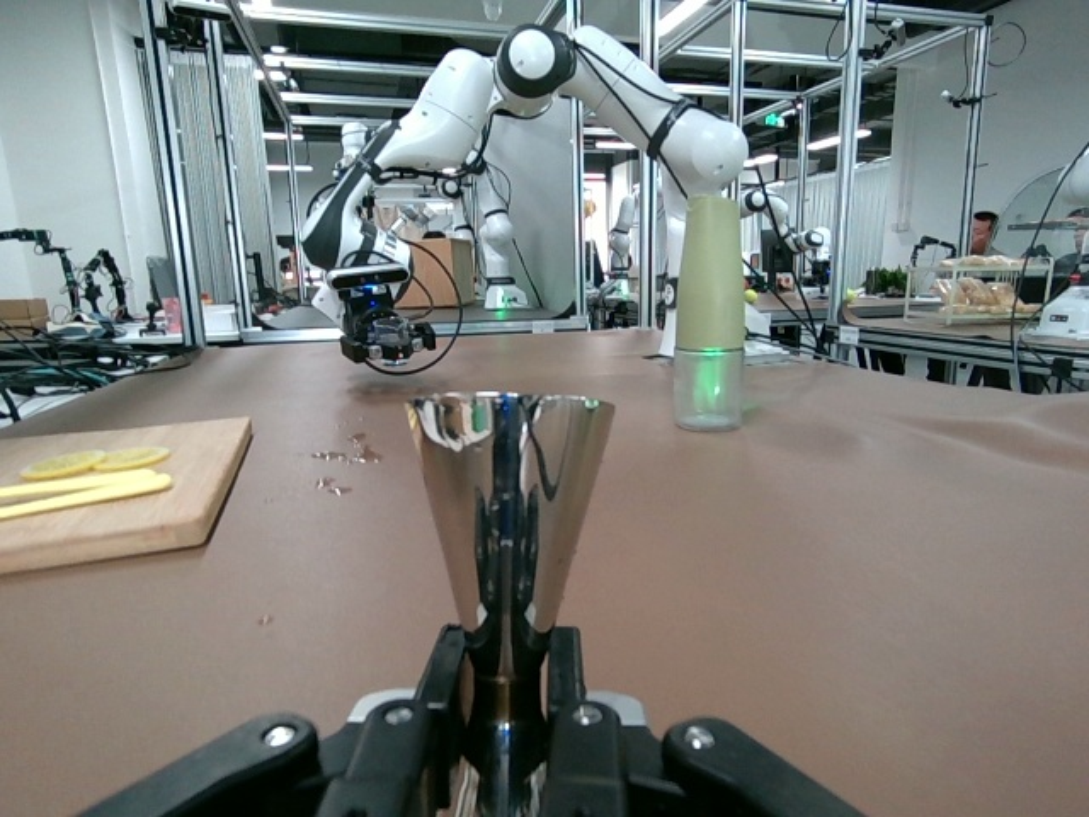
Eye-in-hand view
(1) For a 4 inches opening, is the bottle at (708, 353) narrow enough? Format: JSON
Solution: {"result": true}
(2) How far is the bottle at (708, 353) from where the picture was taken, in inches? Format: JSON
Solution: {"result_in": 26.1}
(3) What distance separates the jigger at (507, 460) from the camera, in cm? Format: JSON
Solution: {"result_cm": 11.5}
